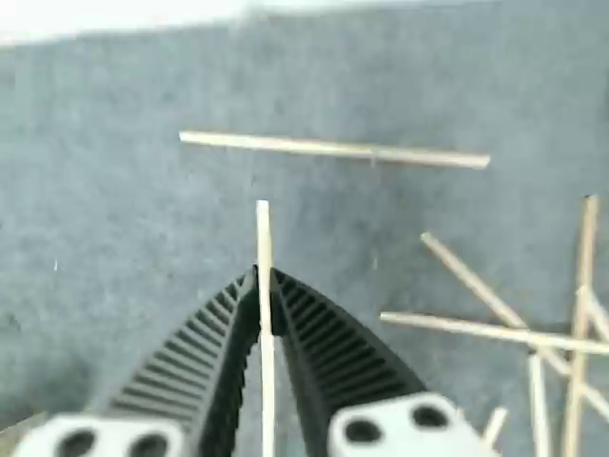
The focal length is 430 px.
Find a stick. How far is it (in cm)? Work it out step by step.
Location: (265, 143)
Edge pixels: (180, 135), (488, 163)
Apparent span = sqrt((488 - 180)**2 + (163 - 135)**2) = 309 px
Actual span ~ 19.4 cm
Distance from the camera = focal length * actual span / apparent span = 430 * 19.4 / 309 = 27.0 cm
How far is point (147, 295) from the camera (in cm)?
25.1
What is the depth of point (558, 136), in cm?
26.9
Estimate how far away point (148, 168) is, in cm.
27.1
